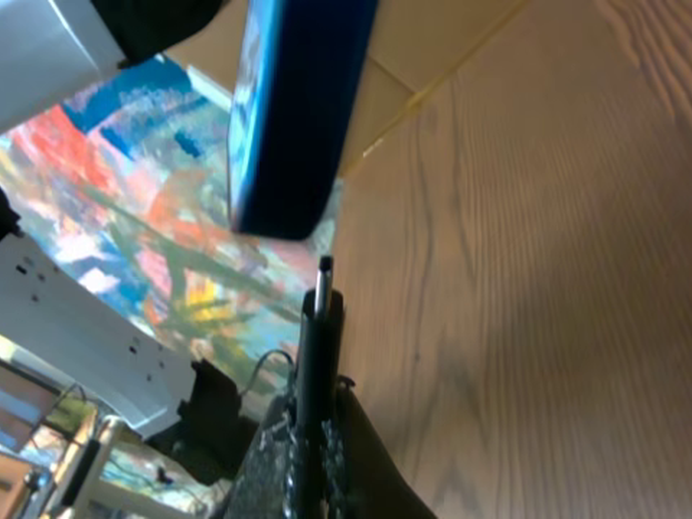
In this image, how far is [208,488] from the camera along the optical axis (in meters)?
0.432

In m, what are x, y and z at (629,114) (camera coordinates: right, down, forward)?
(0.222, -0.114, 0.388)

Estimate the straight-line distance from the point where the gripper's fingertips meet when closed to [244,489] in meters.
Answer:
0.034

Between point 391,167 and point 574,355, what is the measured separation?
0.458 meters

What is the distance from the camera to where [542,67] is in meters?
0.524

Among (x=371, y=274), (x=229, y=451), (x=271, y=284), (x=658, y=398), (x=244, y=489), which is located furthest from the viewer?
(x=271, y=284)

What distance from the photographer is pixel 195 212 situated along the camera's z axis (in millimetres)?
1046

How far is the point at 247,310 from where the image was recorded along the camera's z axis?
1.299 m

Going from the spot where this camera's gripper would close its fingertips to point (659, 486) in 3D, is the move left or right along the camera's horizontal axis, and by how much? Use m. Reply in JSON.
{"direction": "right", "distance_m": 0.162}

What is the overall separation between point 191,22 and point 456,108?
491 mm

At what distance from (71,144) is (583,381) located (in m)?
1.019

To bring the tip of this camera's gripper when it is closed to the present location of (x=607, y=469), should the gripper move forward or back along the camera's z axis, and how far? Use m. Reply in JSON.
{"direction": "forward", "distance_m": 0.172}

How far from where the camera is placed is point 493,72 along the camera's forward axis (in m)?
0.609

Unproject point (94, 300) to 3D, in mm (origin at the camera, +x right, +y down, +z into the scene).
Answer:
(-206, 34, 364)

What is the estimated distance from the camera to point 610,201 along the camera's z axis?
1.175 ft

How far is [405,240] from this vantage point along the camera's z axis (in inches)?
22.50

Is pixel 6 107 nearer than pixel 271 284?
Yes

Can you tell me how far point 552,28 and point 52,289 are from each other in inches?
22.77

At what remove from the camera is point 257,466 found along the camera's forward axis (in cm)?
6.7

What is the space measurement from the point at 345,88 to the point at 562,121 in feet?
1.553

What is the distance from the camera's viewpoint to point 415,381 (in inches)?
16.77

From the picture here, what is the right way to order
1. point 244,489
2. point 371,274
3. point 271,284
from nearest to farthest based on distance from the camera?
1. point 244,489
2. point 371,274
3. point 271,284

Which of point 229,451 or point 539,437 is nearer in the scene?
point 539,437

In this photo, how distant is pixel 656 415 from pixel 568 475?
2.27 inches

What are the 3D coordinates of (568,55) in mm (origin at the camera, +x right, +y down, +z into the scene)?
(225, -208, 496)

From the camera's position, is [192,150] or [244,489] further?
[192,150]

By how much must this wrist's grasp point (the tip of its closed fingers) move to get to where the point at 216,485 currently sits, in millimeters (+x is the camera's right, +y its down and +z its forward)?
(-111, 176, 332)
